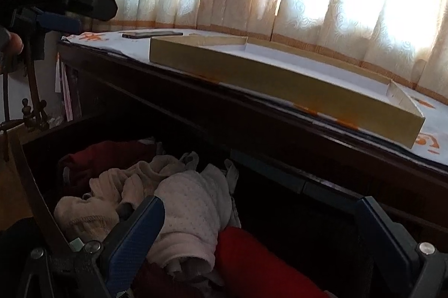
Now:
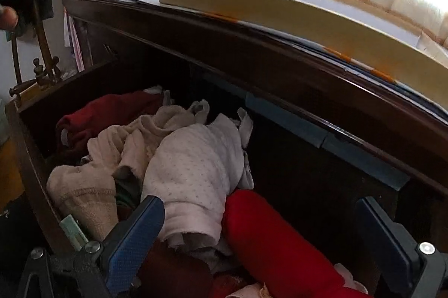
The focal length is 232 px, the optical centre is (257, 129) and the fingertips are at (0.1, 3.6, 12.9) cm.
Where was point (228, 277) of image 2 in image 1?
out of view
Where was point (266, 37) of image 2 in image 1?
[242, 96]
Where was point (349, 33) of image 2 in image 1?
[316, 91]
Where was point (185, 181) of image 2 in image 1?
[183, 216]
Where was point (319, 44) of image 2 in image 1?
[289, 101]
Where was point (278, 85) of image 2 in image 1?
[255, 138]
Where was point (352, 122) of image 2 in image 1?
[322, 167]
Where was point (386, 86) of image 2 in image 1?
[350, 133]
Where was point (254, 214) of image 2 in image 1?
[242, 248]
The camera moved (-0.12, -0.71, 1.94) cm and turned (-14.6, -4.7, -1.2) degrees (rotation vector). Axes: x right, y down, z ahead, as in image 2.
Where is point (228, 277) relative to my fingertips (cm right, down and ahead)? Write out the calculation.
In image 1: out of view, so can't triangulate
Depth ≈ 15.6 cm
Right of the camera ≈ -2.3 cm
Down from the camera ≈ 11.8 cm
From the fingertips = (right, down, depth) − fingertips = (-2.3, 11.8, 15.6) − (0.1, 3.6, 12.9) = (-2.4, 8.2, 2.7) cm
Between the fingers? no
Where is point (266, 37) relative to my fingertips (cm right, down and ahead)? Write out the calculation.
In image 1: (242, 96)
Lens distortion: small
Without the rotation = (242, 96) rotated by (14.6, 4.7, 1.2) degrees = (262, 32)
Shift in y = 32 − 37 = -5 px, too small to triangulate
Depth ≈ 14.7 cm
Right of the camera ≈ 0.6 cm
Down from the camera ≈ -6.2 cm
From the fingertips = (right, down, depth) − fingertips = (0.6, -6.2, 14.7) − (0.1, 3.6, 12.9) = (0.5, -9.8, 1.8) cm
Between the fingers? no
